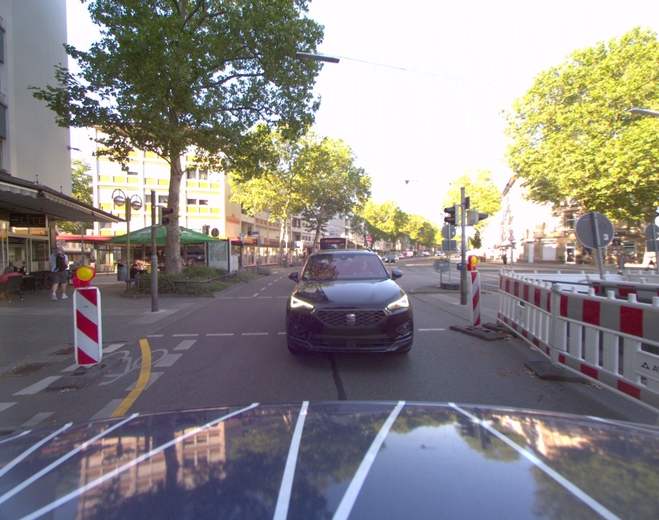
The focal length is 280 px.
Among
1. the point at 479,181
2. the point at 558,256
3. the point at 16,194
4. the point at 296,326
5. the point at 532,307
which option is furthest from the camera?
the point at 479,181

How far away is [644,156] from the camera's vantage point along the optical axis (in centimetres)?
2367

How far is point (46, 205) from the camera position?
32.9ft

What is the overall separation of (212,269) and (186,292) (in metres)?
4.35

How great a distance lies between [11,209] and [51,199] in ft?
11.4

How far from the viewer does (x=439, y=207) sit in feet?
209

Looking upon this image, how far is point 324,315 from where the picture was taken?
364 cm

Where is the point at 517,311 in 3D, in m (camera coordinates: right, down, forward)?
(3.00, 0.83, 4.88)

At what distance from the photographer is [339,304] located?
3.91m

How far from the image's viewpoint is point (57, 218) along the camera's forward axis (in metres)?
13.4

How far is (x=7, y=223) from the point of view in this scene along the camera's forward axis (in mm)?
10776

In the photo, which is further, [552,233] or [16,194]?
[552,233]

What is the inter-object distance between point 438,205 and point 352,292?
6515 cm

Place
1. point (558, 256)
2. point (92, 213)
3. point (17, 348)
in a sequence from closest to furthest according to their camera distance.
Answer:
point (17, 348) < point (92, 213) < point (558, 256)

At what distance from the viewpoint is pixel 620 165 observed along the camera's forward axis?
23.7 meters

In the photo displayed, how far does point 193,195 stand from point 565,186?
36515mm

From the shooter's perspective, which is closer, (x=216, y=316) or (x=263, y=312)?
(x=216, y=316)

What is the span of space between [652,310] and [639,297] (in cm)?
247

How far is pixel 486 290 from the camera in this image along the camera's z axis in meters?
5.31

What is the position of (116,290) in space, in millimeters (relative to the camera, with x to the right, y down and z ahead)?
(-10161, 1455, 12614)

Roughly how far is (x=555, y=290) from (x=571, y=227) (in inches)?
1831

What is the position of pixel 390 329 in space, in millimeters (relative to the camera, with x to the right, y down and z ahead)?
(733, 852, 3578)

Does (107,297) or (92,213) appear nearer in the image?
(107,297)
